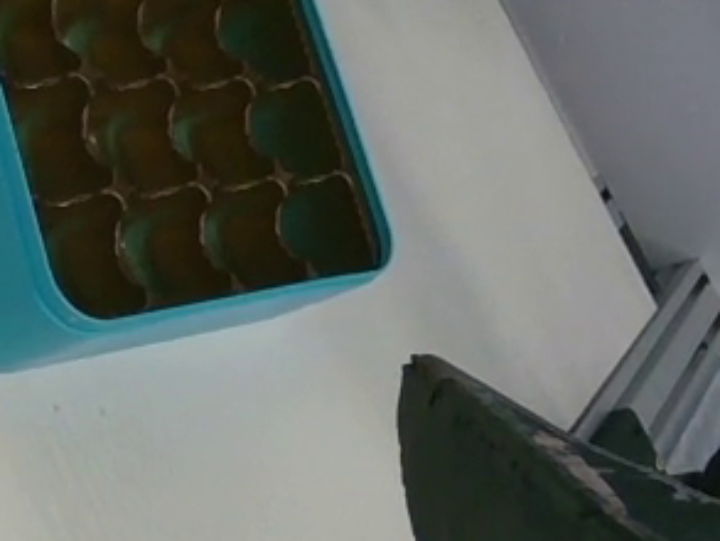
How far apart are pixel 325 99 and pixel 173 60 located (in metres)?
0.072

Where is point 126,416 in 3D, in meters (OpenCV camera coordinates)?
(-0.087, 0.055, 0.389)

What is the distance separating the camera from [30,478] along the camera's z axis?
1.144 ft

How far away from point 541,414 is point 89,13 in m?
0.352

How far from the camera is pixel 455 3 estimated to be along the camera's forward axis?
0.693 m

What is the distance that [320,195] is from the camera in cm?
44.2

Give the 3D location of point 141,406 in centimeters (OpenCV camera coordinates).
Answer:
(-8.3, 5.2, 39.7)

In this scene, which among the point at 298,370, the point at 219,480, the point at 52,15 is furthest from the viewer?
the point at 298,370

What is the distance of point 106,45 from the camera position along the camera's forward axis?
0.389m

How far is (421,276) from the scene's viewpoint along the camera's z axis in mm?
570

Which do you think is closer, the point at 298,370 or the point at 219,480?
the point at 219,480

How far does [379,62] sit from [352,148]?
6.30 inches

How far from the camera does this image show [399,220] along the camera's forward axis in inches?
22.42

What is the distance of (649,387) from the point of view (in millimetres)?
724

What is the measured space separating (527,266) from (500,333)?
0.205ft

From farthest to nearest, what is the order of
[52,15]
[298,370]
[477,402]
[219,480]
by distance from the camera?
[298,370], [219,480], [52,15], [477,402]

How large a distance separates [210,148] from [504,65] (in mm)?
349

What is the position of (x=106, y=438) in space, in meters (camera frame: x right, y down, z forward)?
(-0.093, 0.062, 0.380)

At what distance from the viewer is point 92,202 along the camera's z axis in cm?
35.0

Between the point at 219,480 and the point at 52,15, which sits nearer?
the point at 52,15

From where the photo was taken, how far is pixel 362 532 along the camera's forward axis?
1.556 feet

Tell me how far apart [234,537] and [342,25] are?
0.961ft
